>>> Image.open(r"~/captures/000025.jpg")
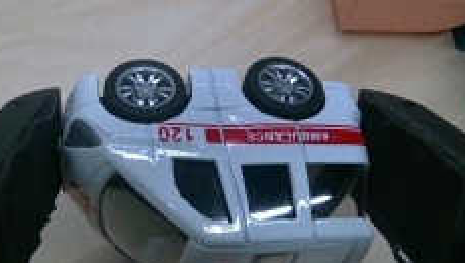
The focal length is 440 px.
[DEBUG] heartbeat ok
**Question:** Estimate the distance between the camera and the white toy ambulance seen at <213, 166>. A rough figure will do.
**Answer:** I'd estimate 0.08 m.

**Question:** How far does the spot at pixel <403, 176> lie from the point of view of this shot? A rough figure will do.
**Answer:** It's about 0.09 m away.

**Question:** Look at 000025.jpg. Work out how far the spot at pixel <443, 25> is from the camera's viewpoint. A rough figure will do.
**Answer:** Approximately 0.16 m.

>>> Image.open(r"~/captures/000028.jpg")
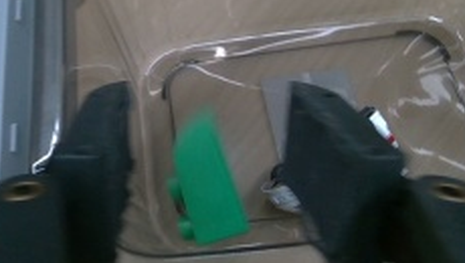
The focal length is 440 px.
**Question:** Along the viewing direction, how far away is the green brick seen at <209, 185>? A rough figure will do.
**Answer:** 0.24 m.

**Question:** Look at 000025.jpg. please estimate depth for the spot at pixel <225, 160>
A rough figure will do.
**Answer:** Approximately 0.08 m.

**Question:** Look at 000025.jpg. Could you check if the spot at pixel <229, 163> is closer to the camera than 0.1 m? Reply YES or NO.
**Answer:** YES

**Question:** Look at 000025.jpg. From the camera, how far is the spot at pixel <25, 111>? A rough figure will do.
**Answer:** I'd estimate 0.08 m.

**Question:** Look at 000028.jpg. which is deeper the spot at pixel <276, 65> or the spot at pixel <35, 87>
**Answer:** It's the spot at pixel <276, 65>.

